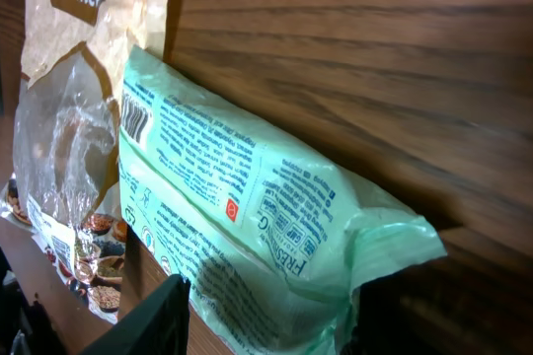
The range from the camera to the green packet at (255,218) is 92 millimeters.
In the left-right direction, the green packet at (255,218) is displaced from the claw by 4 millimeters to the left.
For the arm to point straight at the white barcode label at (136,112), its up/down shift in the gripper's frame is 42 millimeters up.
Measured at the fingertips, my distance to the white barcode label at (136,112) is 84 millimeters.
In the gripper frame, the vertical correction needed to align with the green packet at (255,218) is 22 millimeters up.
